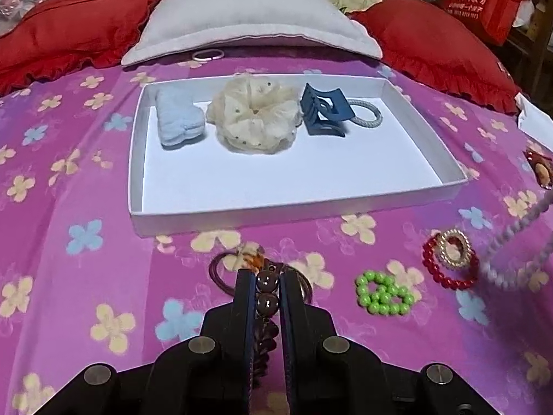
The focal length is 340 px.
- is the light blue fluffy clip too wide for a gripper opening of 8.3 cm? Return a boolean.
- false
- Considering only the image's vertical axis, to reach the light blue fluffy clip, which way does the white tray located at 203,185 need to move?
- up
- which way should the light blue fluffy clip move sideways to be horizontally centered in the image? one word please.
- right
